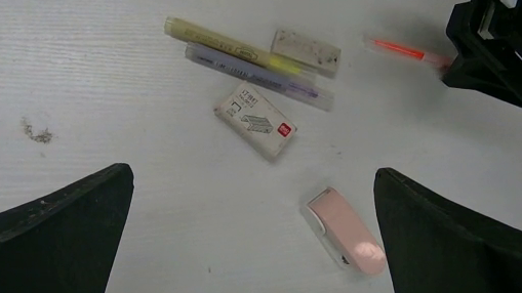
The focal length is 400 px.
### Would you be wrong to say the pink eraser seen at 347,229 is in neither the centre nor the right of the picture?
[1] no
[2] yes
2

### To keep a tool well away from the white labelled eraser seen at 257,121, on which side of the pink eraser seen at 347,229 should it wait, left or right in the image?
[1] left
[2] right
2

